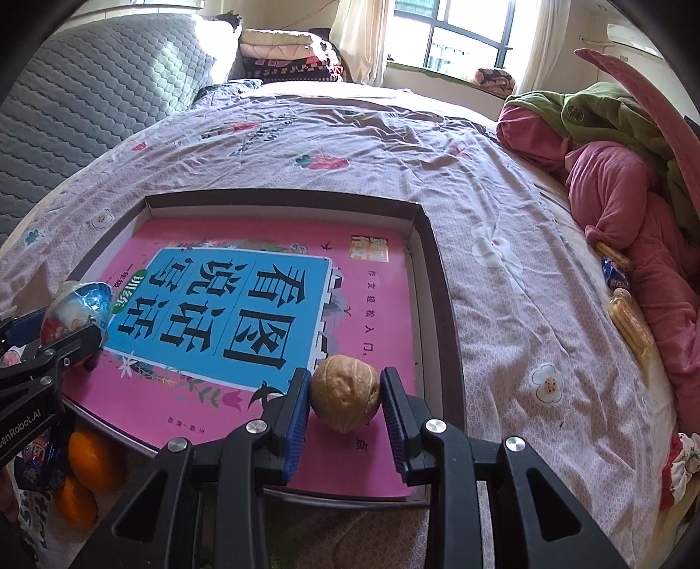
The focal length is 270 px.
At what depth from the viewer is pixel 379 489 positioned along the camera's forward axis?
101 mm

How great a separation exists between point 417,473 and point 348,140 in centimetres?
46.7

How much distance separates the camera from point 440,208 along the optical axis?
10.98 inches

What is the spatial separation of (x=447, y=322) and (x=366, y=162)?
301mm

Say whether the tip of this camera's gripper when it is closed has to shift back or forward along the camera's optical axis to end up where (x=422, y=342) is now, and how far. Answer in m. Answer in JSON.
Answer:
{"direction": "forward", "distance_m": 0.026}

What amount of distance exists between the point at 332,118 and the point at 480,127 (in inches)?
17.72

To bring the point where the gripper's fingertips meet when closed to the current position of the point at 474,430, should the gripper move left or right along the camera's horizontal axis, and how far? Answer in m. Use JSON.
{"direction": "right", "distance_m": 0.067}

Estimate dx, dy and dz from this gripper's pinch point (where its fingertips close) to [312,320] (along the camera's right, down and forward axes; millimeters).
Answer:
(-23, -28, 36)

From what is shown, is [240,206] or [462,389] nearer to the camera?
[462,389]

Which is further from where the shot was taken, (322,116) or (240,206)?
(322,116)

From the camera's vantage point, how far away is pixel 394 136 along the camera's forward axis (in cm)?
43.6

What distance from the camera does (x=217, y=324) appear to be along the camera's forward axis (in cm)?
15.6

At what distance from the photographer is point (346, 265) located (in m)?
0.199

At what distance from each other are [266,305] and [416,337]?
9.7 centimetres

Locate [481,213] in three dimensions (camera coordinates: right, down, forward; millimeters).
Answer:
(164, -113, 284)

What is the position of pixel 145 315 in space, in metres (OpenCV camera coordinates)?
(-0.147, 0.006, 0.155)

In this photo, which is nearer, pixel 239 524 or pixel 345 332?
pixel 239 524

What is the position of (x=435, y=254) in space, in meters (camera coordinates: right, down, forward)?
(0.061, -0.036, 0.176)

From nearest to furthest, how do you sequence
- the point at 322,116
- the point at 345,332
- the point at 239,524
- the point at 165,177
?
the point at 239,524
the point at 345,332
the point at 165,177
the point at 322,116

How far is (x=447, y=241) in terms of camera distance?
0.239 metres

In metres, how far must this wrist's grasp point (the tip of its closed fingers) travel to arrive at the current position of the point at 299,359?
0.033

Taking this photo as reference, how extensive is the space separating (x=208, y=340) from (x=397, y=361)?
0.113 metres

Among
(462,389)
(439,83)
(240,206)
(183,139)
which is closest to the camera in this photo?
(462,389)

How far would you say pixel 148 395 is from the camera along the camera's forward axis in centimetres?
11.9

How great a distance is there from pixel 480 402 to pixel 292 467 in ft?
0.366

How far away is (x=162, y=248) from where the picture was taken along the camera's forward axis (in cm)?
20.5

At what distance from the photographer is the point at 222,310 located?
16.3cm
